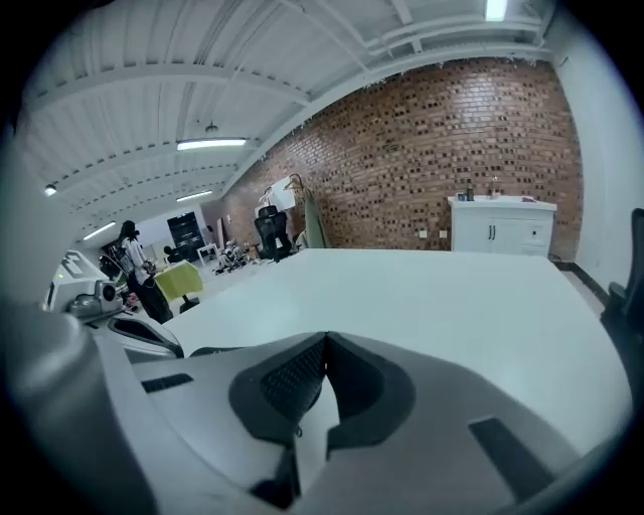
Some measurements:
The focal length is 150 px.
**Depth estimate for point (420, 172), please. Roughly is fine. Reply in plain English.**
In camera coordinates, point (420, 172) has a depth of 144 centimeters.

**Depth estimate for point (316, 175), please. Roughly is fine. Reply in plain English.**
In camera coordinates, point (316, 175) has a depth of 232 centimeters.

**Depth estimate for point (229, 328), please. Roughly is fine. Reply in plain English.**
In camera coordinates, point (229, 328) has a depth of 26 centimeters.

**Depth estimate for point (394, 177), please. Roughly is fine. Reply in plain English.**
In camera coordinates, point (394, 177) has a depth of 164 centimeters.

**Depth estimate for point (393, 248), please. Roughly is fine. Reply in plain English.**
In camera coordinates, point (393, 248) has a depth of 201 centimeters.

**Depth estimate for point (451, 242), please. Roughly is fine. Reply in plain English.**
In camera coordinates, point (451, 242) has a depth of 148 centimeters.

